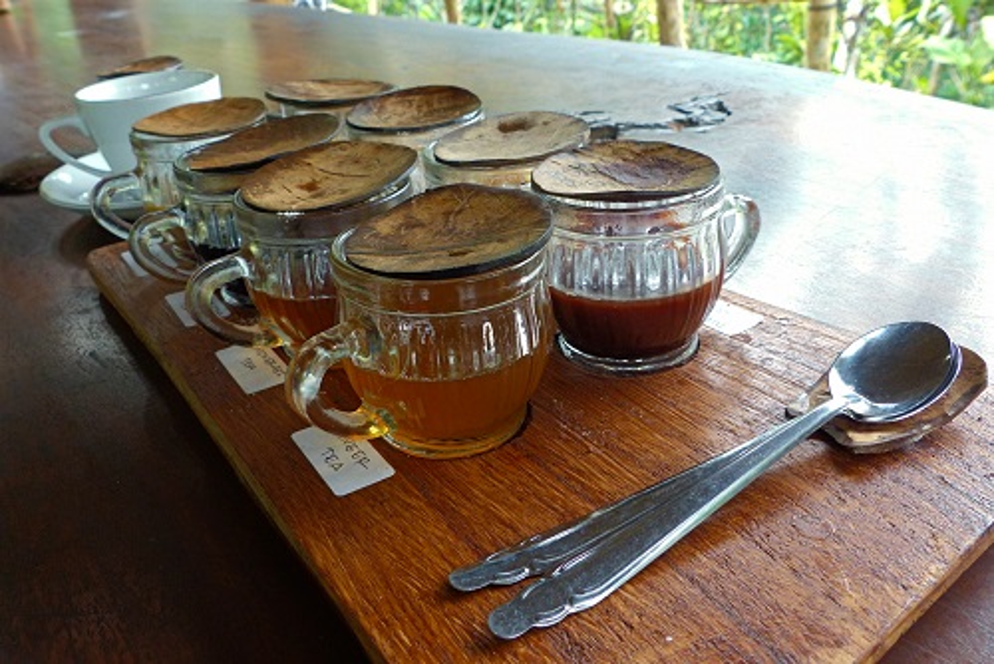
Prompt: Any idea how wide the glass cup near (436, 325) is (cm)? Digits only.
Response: 8

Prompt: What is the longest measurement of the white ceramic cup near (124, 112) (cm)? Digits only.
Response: 9

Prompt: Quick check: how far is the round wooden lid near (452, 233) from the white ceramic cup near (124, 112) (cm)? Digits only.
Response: 32

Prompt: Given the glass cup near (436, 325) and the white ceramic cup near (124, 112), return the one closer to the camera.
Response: glass cup

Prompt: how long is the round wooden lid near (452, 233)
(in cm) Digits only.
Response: 7

